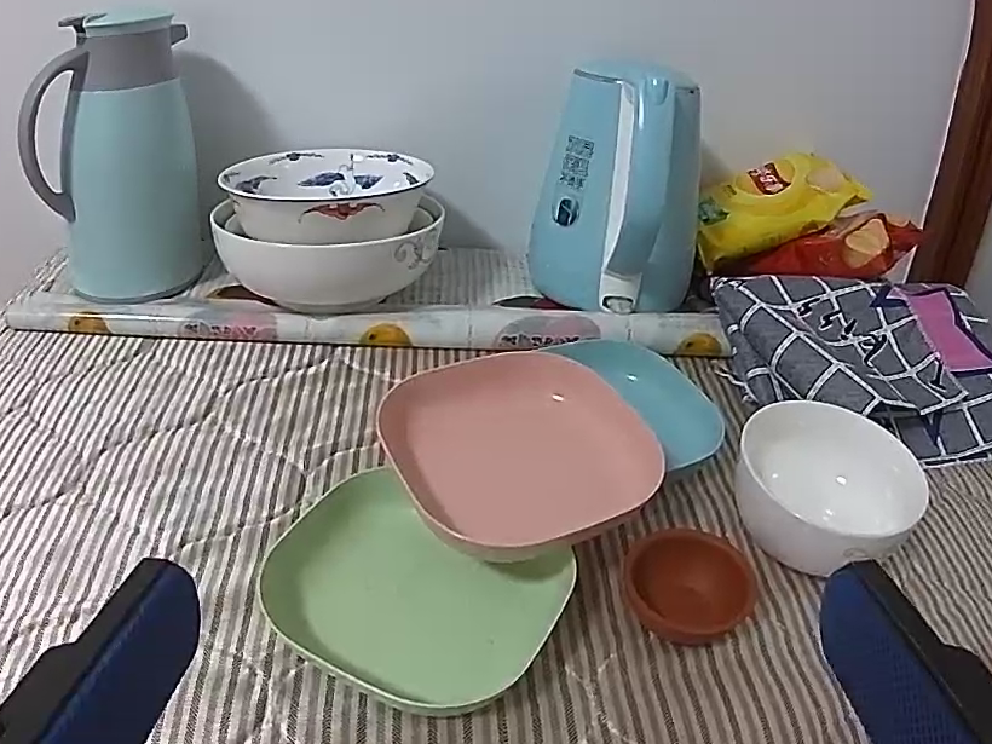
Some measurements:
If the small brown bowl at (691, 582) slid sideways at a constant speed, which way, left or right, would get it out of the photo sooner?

Right.

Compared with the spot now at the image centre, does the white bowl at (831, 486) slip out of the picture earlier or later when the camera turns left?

Earlier.

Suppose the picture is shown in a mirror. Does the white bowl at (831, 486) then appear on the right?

No.

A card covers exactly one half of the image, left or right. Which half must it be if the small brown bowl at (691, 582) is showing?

Left.

